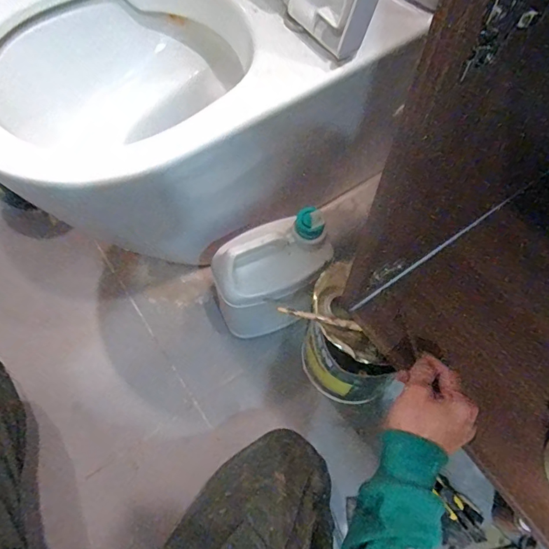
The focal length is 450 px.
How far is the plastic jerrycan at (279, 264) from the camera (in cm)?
69.9
